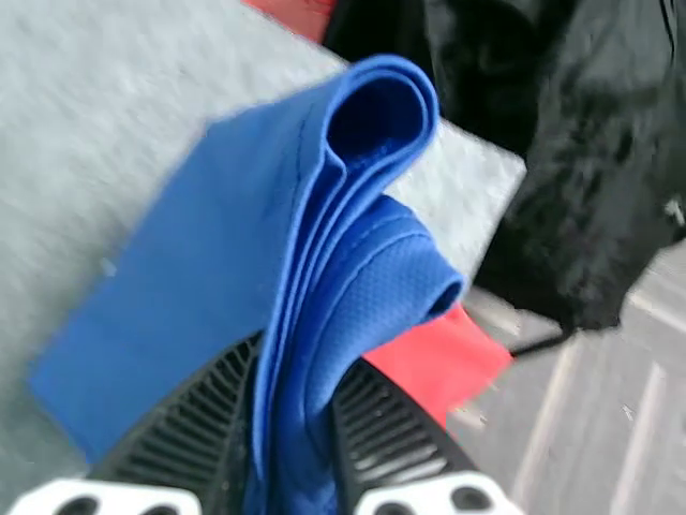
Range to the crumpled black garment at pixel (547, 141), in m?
about 0.448m

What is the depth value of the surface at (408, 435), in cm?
about 9.1cm

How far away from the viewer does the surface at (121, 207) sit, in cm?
about 32.1cm

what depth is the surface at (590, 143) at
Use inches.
about 18.2in

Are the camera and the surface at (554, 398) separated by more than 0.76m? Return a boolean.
true

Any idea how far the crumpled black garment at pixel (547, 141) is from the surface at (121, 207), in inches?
about 14.4in

